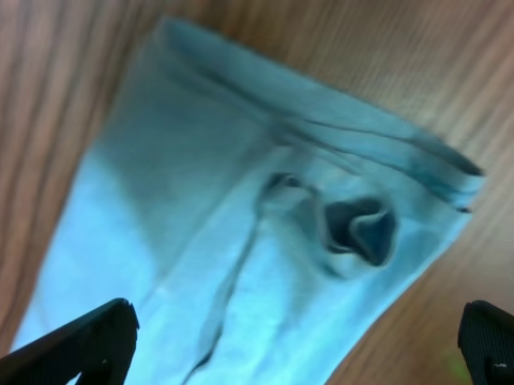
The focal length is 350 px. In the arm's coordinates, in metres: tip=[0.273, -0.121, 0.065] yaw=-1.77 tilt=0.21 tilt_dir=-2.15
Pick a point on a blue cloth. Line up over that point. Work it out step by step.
Blue cloth: pixel (269, 201)
Going straight down, the gripper lands at: (268, 197)
Offset right in the picture ≈ 0.000 m
Offset up in the picture ≈ -0.002 m
Picture right, in the arm's axes = (cos(yaw), sin(yaw)) = (cos(-1.77), sin(-1.77)) = (-0.198, -0.980)
Picture up, in the arm's axes = (-sin(yaw), cos(yaw)) = (0.980, -0.198)
Move = offset right · picture right + offset up · picture up = 0.000 · (-0.198, -0.980) + (-0.002) · (0.980, -0.198) = (-0.002, 0.000) m
Goal = tip + move = (0.273, -0.121) + (-0.002, 0.000) = (0.271, -0.121) m
Length of the move = √((-0.002)² + 0.000²) = 0.002 m
Lined up before moving (within 0.02 m)? 0.002 < 0.02, so yes
